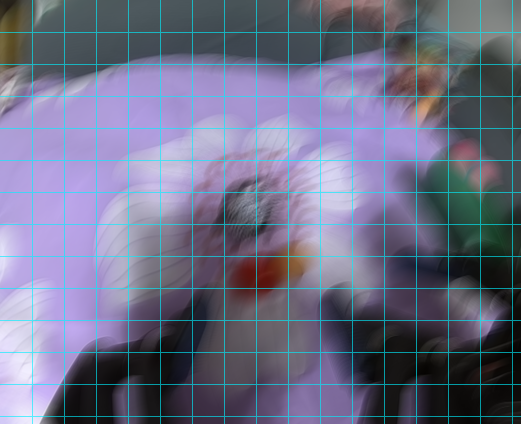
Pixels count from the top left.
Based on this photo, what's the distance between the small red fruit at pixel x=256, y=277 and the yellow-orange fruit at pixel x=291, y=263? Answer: 27mm
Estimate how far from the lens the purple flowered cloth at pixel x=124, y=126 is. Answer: Roughly 211mm.
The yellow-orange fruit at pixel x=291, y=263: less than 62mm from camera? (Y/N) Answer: N
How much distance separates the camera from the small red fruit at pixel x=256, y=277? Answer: It's roughly 141mm from the lens.
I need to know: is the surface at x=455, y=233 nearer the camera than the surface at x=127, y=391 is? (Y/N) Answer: N
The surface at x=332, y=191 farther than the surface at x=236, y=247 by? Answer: About 38mm.
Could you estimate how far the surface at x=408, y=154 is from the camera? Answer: About 340mm.
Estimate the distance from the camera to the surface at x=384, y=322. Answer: The surface at x=384, y=322 sits about 95mm away.
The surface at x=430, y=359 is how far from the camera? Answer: It's 53mm away.
